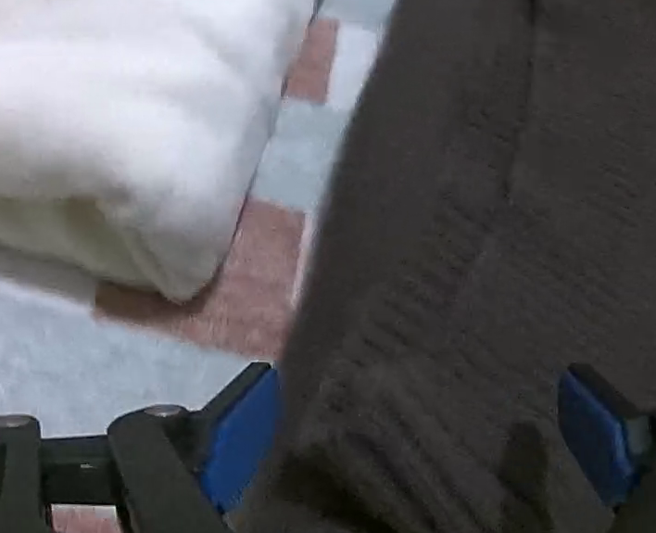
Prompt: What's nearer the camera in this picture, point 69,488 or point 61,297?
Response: Point 69,488.

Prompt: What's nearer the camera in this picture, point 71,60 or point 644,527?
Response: Point 644,527.

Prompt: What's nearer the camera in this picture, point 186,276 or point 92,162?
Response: Point 92,162.

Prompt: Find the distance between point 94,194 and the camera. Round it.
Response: 19 centimeters.

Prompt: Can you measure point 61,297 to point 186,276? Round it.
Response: 4 centimeters.

